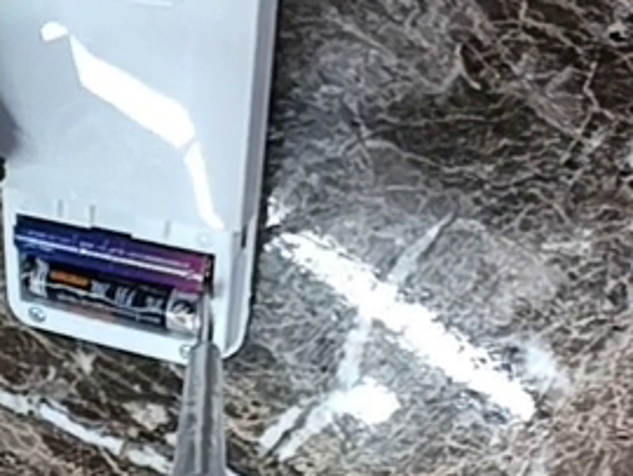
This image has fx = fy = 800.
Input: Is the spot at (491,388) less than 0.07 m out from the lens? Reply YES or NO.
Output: NO
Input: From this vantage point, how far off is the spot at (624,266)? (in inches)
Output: ~6.0 in
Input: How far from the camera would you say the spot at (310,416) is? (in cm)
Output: ~18.1 cm
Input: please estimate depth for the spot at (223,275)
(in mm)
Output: ~156 mm
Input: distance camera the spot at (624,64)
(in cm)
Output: ~13.9 cm
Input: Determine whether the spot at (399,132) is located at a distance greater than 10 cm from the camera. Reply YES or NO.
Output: YES
